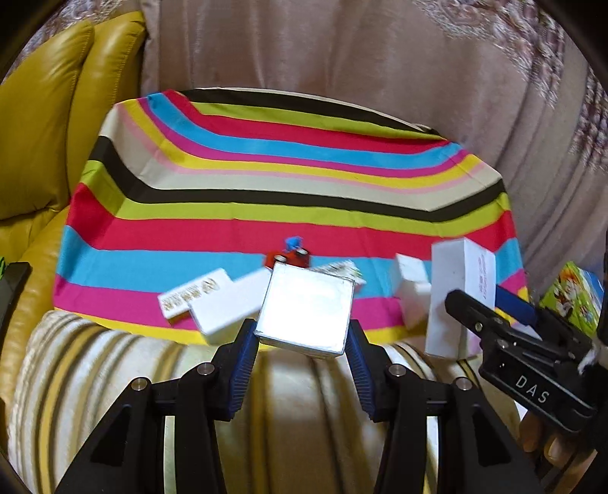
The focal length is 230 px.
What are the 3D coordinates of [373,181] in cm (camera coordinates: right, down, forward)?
(16.7, -18.4, 48.8)

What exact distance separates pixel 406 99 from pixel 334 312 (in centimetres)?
70.8

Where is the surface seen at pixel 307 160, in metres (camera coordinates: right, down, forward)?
(0.019, -0.234, 0.500)

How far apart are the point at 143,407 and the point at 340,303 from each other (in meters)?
0.096

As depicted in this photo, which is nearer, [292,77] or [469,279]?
[469,279]

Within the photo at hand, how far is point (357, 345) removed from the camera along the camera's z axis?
9.3cm

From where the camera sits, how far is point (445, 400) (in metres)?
0.058

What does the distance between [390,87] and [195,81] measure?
53.3 centimetres

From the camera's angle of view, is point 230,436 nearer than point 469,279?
Yes

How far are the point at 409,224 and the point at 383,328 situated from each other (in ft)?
0.762

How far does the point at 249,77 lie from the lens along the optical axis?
0.452 metres

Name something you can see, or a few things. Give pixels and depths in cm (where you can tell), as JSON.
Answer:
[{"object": "colourful green box", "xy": [570, 300]}, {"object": "yellow leather armchair", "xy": [49, 125]}, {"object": "striped cushion", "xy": [114, 380], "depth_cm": 10.4}, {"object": "small white square box", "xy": [306, 310], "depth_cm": 11.1}]

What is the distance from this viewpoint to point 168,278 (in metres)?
0.236

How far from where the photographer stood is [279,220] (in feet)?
1.089

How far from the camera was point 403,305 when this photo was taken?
0.253 meters

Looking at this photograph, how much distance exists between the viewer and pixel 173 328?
0.198 metres

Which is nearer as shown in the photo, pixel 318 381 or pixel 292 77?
pixel 318 381

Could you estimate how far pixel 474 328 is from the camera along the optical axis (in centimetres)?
10.6
